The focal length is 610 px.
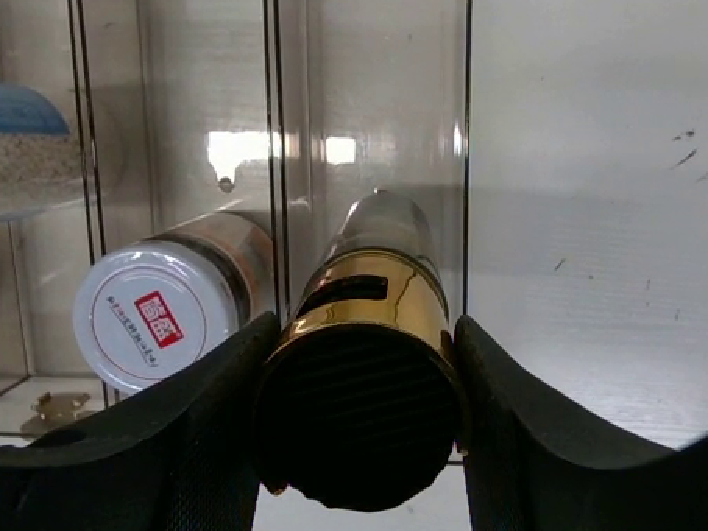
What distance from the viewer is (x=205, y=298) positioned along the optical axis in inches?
8.92

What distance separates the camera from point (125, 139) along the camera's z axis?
1.043ft

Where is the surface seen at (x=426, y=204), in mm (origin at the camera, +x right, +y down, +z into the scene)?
(37, -31, 308)

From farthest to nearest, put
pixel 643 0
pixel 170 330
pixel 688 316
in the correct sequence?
pixel 688 316
pixel 643 0
pixel 170 330

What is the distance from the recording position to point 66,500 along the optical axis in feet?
0.18

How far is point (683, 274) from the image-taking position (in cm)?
30.1

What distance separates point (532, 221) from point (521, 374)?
0.22 m

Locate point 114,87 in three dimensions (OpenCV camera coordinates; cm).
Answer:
(-12.1, -9.0, 31.3)

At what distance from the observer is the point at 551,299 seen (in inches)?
12.27

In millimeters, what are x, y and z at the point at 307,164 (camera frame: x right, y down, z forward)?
(-23, -51, 310)

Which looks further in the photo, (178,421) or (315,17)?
(315,17)

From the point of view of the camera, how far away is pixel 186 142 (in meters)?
0.32

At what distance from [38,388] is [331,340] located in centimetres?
29.7

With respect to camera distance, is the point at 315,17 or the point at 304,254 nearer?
the point at 315,17

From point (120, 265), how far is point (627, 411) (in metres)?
0.26

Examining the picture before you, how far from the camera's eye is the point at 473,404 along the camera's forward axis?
0.365 ft

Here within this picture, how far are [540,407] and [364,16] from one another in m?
0.25

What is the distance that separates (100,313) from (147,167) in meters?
0.11

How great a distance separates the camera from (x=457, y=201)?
0.31 m

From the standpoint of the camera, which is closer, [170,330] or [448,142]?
[170,330]

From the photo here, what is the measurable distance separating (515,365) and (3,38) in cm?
32.0

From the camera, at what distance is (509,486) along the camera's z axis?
7.7cm

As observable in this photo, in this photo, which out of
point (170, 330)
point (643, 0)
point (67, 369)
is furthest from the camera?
point (67, 369)
